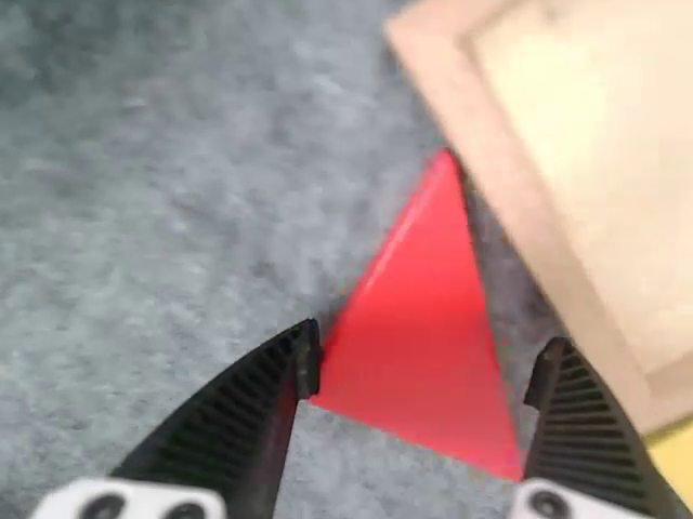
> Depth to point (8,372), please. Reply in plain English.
Estimated at 131 mm.
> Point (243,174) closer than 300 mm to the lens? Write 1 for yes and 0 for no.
1
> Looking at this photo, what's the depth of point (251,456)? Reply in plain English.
It's roughly 85 mm from the lens.
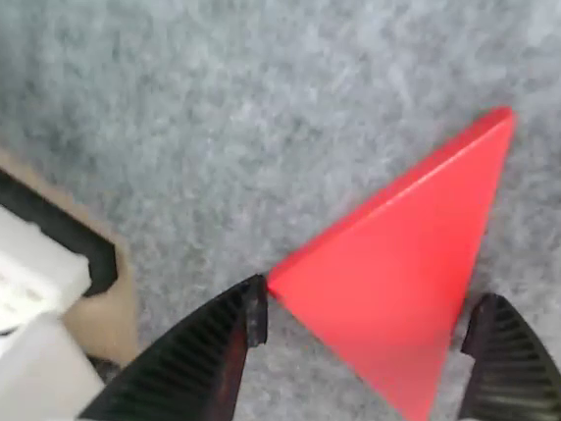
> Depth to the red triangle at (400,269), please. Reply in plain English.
Estimated at 106 mm.
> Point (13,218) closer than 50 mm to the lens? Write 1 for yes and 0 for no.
0
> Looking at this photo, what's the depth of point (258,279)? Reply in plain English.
It's roughly 117 mm from the lens.
